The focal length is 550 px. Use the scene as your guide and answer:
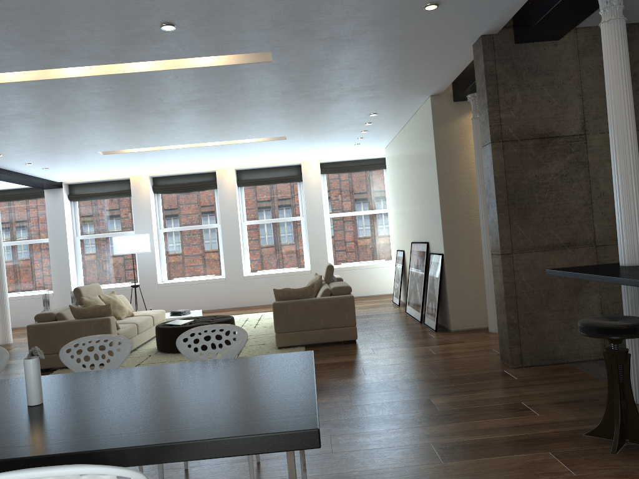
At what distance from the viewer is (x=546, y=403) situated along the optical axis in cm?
391

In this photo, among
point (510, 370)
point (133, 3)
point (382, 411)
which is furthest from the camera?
point (510, 370)

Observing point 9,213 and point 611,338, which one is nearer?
point 611,338

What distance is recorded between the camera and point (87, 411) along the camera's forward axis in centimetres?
206

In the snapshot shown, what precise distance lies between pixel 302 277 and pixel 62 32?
833 centimetres

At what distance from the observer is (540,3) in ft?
14.4

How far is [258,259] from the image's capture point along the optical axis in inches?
482

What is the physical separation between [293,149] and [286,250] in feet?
9.26

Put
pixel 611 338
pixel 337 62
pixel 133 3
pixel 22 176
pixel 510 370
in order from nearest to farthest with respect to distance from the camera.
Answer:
pixel 611 338, pixel 133 3, pixel 510 370, pixel 337 62, pixel 22 176

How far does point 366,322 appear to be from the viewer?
8.37m

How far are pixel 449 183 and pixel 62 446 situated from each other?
5.99m

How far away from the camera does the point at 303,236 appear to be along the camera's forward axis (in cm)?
1228

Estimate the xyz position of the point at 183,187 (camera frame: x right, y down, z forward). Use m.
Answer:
(-2.98, -1.14, 12.11)

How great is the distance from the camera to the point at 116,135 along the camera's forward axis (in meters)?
7.66

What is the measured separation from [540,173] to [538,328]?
1.39 m

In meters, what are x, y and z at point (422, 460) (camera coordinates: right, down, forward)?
(0.58, 1.25, 3.13)

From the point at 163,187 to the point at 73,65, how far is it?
740cm

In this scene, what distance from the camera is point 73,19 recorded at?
3.89 meters

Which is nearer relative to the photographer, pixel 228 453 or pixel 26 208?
pixel 228 453

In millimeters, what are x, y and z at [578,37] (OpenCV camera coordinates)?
(2324, -1819, 4971)

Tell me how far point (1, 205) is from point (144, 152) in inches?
202

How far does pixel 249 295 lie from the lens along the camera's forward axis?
1191cm

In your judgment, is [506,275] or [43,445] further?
[506,275]
